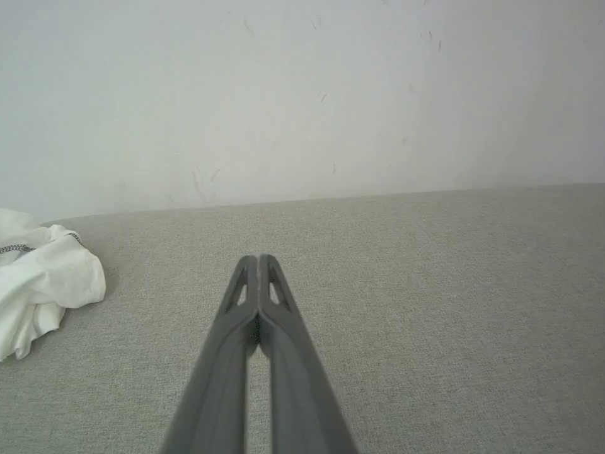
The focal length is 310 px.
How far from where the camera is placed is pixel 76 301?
257 mm

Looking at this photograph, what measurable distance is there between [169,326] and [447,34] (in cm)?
55.4

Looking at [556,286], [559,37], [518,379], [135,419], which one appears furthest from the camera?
[559,37]

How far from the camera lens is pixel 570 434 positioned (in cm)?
20.6

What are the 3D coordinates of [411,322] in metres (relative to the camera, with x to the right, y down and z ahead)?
(0.088, 0.078, 0.266)

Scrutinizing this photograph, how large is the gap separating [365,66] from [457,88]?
0.166 metres

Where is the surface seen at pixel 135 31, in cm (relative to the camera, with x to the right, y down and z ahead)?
(-24.1, -28.4, 41.1)

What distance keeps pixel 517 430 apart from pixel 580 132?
2.132 ft

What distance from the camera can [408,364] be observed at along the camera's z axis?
236mm

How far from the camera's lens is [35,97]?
0.436 meters

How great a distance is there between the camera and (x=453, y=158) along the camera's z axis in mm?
615

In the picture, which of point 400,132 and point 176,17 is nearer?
point 176,17

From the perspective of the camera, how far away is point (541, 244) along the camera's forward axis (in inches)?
14.35

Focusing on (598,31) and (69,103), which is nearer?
(69,103)

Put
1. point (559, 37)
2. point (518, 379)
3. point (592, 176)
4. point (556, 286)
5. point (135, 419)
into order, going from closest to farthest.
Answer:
point (135, 419) → point (518, 379) → point (556, 286) → point (559, 37) → point (592, 176)

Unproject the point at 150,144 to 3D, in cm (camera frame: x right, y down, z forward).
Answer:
(-26.5, -14.3, 51.2)

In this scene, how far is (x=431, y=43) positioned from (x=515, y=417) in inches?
19.43

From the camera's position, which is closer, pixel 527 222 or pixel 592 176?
pixel 527 222

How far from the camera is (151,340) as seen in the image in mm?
245

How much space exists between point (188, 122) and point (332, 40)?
0.262 meters

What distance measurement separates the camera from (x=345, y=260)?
13.03 inches

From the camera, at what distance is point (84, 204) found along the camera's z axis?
21.98 inches

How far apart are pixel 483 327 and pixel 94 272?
34.4cm
